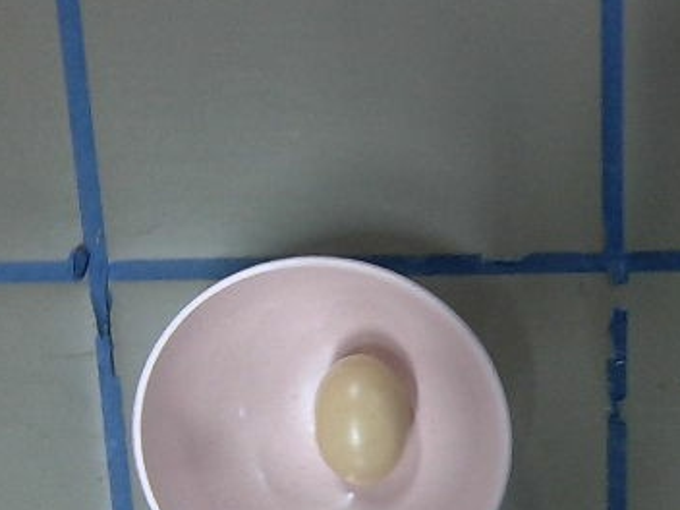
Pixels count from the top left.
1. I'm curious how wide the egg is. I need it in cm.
4.3 cm.
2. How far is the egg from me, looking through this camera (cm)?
39.0 cm.
